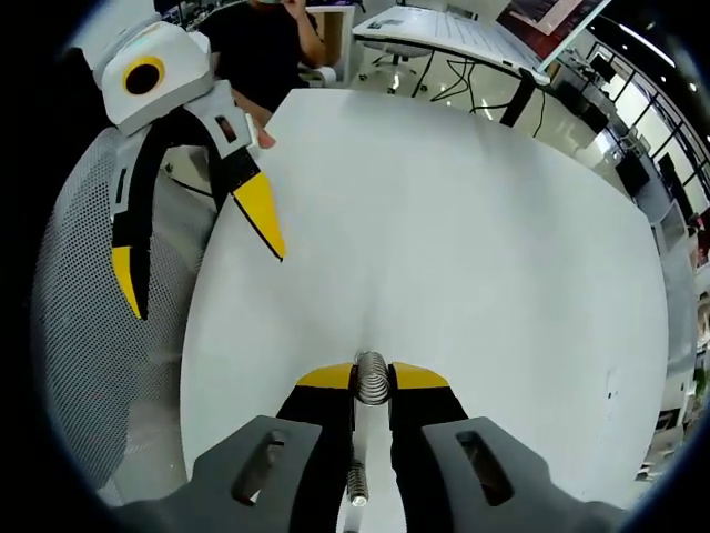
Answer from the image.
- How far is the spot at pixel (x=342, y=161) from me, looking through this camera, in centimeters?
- I'd say 26.2 cm.
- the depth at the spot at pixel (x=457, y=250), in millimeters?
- It's roughly 229 mm from the lens.
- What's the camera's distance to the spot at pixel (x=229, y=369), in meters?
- It's roughly 0.171 m from the lens.
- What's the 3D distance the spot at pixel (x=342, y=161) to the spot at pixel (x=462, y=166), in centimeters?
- Around 15.8 cm, point to point.
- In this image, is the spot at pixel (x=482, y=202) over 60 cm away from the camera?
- No.
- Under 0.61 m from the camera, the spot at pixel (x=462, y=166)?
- Yes.
